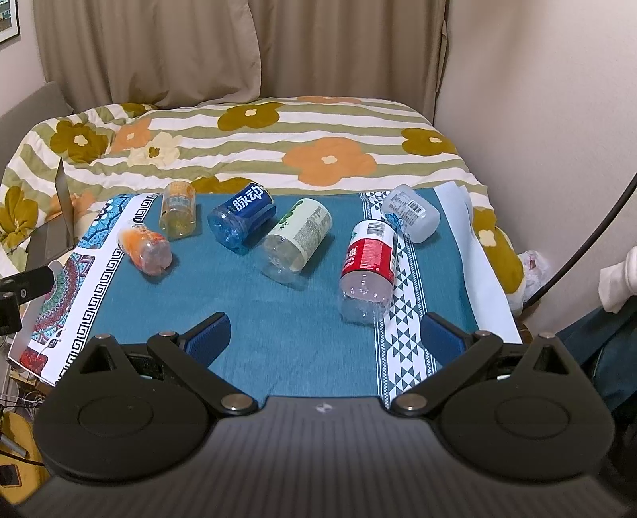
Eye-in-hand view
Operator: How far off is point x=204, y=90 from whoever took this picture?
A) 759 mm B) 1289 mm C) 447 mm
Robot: B) 1289 mm
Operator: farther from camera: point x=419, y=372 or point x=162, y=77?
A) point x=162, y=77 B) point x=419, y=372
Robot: A) point x=162, y=77
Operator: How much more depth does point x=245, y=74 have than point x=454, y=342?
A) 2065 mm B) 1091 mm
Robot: B) 1091 mm
